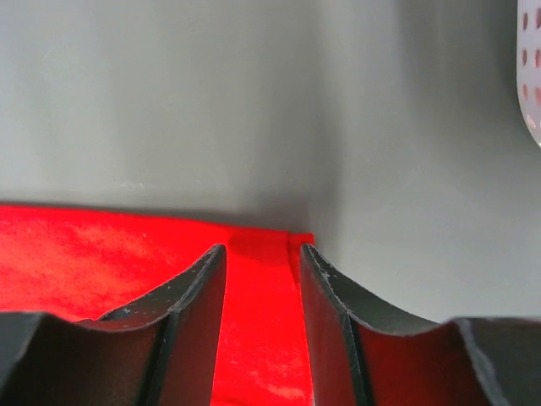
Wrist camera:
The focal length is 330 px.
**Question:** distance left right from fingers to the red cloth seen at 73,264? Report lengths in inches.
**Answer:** left 4.2in

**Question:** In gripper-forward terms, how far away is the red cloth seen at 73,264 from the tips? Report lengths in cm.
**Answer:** 1.3cm

